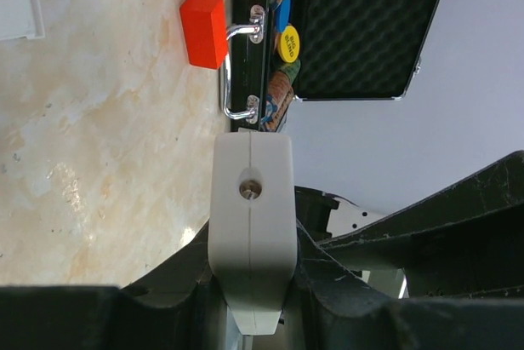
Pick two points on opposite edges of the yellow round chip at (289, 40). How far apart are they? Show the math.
Actual span: about 5.1 cm
Edge pixels: (289, 25), (289, 62)
Span in pixels = 62 - 25 = 37 px
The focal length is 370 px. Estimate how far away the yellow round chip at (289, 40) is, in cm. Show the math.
Depth = focal length * actual span / span in pixels = 370 * 5.1 / 37 = 51.0 cm
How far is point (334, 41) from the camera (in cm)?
59.5
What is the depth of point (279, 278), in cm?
9.3
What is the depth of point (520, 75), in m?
0.65
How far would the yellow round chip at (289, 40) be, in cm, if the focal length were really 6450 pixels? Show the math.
Depth = focal length * actual span / span in pixels = 6450 * 5.1 / 37 = 889.1 cm
